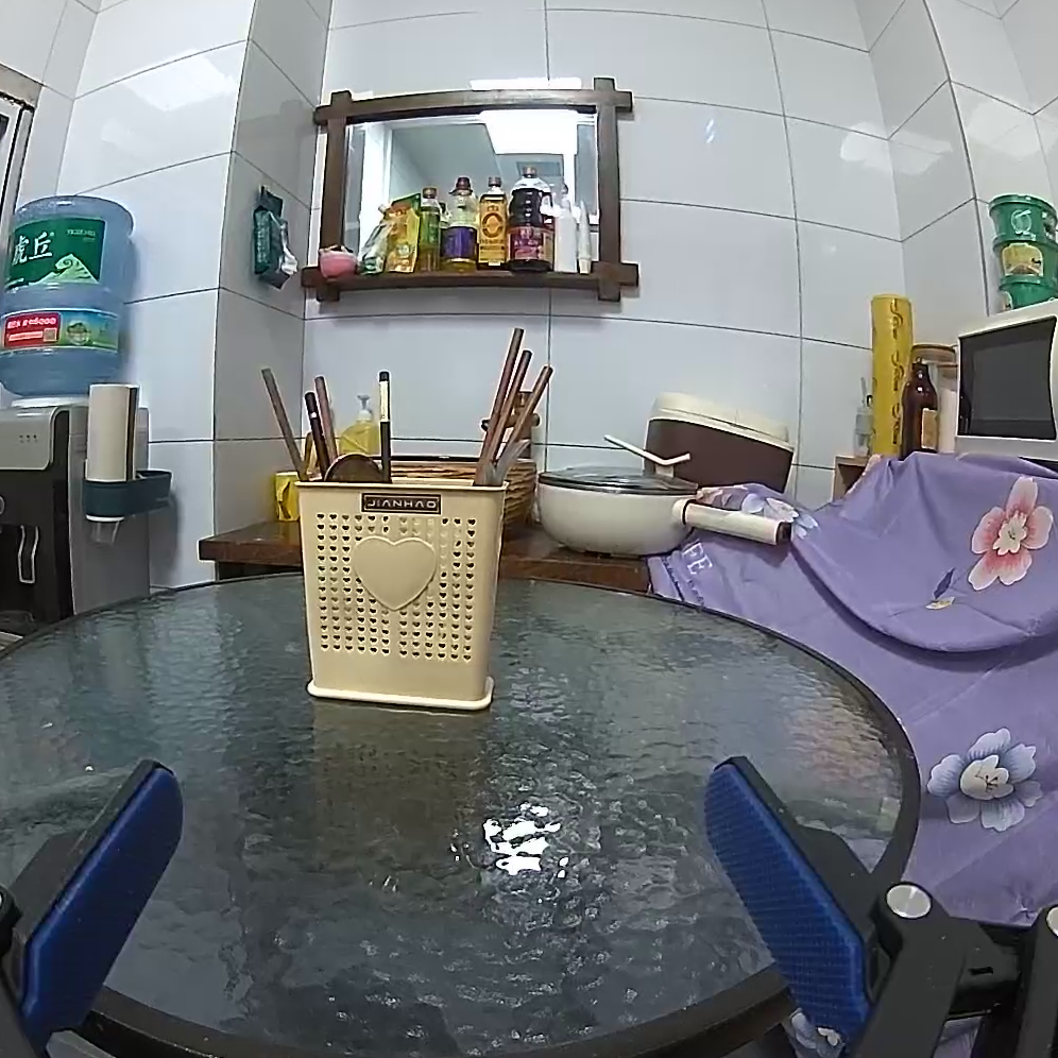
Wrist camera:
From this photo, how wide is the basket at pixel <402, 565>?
13.2 cm
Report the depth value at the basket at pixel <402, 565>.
43.9 cm
